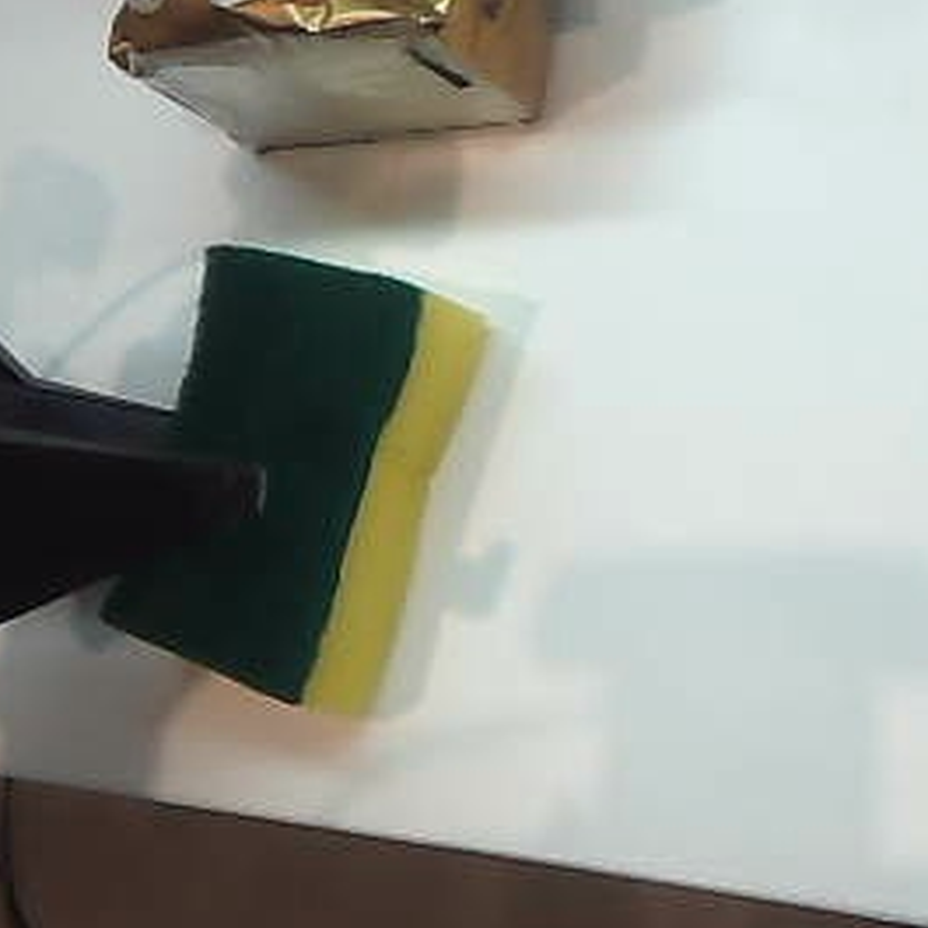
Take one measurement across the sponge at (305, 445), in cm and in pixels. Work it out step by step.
Actual size ≈ 10.2 cm
Endpoints: (231, 682), (361, 271)
Size in pixels = sqrt((361 - 231)^2 + (682 - 271)^2) = 431 px
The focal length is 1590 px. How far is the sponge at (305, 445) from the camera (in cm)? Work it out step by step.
Distance from the camera = focal length * actual size / size in pixels = 1590 * 10.2 / 431 = 37.6 cm
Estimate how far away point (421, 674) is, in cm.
38.6
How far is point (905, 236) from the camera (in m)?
0.335
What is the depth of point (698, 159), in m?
0.364
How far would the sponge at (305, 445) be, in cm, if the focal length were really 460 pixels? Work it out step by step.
Distance from the camera = focal length * actual size / size in pixels = 460 * 10.2 / 431 = 10.9 cm
